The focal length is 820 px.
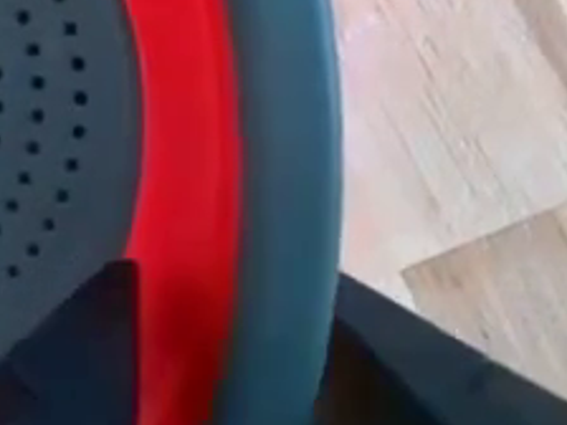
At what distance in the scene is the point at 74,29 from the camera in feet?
0.471

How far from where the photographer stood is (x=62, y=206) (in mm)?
150

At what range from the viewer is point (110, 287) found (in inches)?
3.71

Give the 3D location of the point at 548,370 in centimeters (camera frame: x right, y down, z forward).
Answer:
(4.7, 2.9, 16.3)

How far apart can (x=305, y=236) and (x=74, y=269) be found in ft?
0.278

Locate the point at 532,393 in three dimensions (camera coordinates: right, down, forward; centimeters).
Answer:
(2.0, 1.5, 7.4)

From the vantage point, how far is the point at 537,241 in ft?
0.515

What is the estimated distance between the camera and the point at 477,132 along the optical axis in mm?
153

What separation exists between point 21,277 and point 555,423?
0.112 meters

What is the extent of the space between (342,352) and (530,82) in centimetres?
8.3

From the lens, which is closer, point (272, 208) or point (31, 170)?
point (272, 208)

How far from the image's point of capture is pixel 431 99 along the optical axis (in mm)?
153

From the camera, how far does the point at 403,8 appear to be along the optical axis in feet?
0.489

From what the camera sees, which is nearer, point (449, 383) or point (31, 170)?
point (449, 383)

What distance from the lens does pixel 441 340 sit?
85 millimetres

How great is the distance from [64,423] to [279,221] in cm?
2.7

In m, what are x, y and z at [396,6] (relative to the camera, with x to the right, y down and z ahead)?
(0.019, -0.037, 0.149)

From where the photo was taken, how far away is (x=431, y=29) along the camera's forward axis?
150 mm

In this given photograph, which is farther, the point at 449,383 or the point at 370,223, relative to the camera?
the point at 370,223

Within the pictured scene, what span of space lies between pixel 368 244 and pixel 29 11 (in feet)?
0.251
